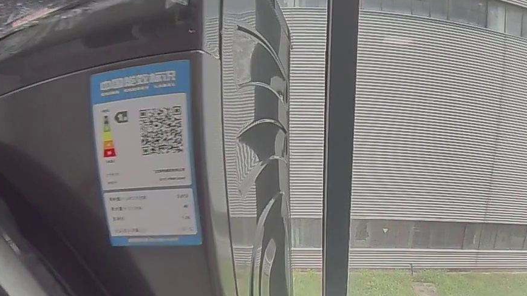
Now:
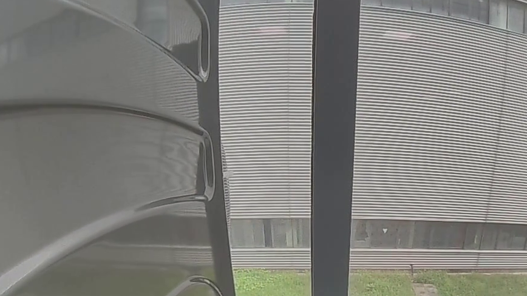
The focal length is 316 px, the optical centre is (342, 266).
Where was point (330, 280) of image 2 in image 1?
[337, 233]
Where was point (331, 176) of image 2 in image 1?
[338, 162]
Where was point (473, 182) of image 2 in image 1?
[441, 169]
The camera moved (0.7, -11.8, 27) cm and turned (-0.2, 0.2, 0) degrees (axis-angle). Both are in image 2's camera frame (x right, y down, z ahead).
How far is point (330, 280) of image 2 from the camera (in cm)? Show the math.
Same point in image 1: (337, 233)
Lens distortion: small
With the camera's turn undone = (337, 233) rotated by (0.2, -0.2, 0) degrees = (336, 232)
Shift in y = 232 - 280 = -48 px
Pixels from centre = 232 - 266 = -34 px
Depth = (focal length * move down - pixels from centre * move ahead) / shift = (316 * (-11.8) - (-34) * 27) / (-48) = (-3728.8 - (-918)) / (-48) = -2810.8 / (-48) = 58.6 cm
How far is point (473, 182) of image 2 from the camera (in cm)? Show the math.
Same point in image 1: (441, 169)
Lens distortion: too large to triangulate
Estimated depth ~ 69.1 cm
